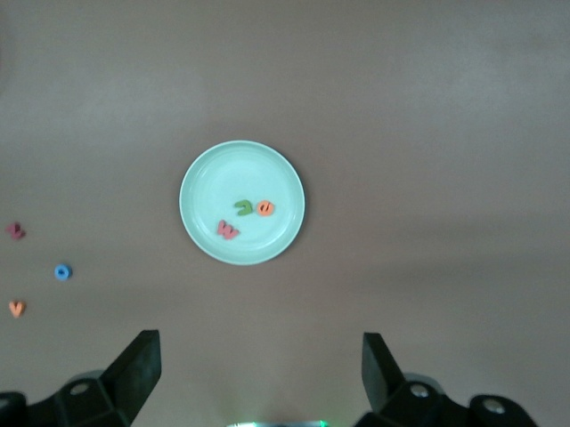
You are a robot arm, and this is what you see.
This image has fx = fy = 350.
From where this photo was taken, how far away is the spot at pixel <462, 149>?
Answer: ~0.544 m.
How far is the spot at pixel <178, 370> from me, looking through this camera?
Answer: ~0.630 m.
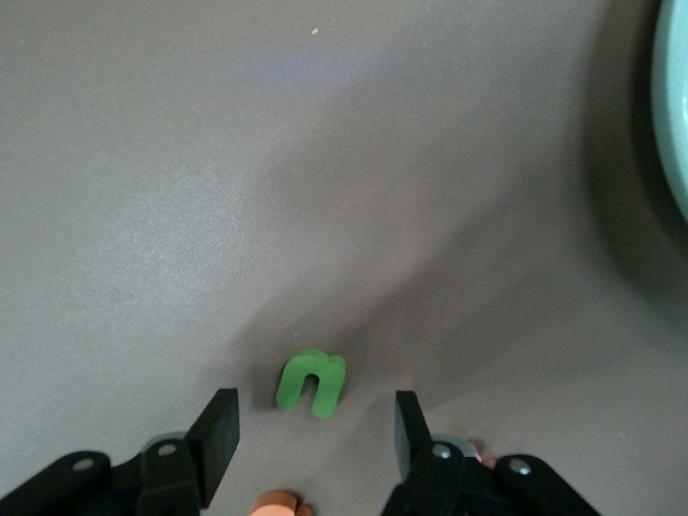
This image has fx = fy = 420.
From where this photo was taken, how far away is the spot at pixel <356, 105>?
Answer: ~0.151 m.
How far is the spot at pixel <30, 270> from me, looking through this camera?
Answer: ~0.162 m.
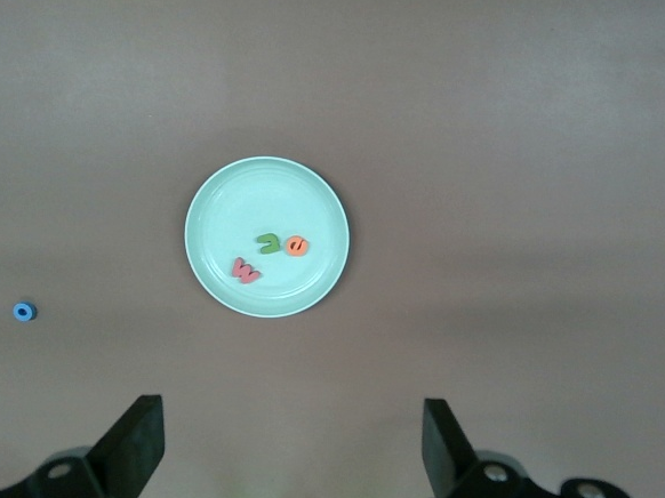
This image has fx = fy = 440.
From where this photo was taken, how far away is the spot at pixel <657, 98>?
Answer: ~0.522 m.
How far is the spot at pixel <282, 324> from me, looking through this camera?
Answer: ~0.582 m.
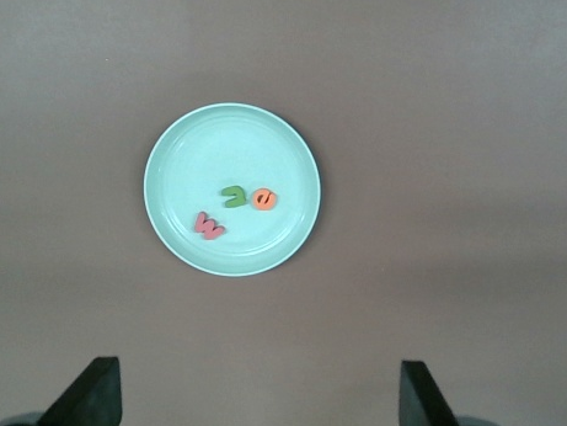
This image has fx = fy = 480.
From where this photo was taken, how far away is the spot at pixel <239, 302>?
Answer: ~0.594 m.
How far is the spot at pixel <172, 48> from me, looking through this camera?
Answer: ~0.524 m.
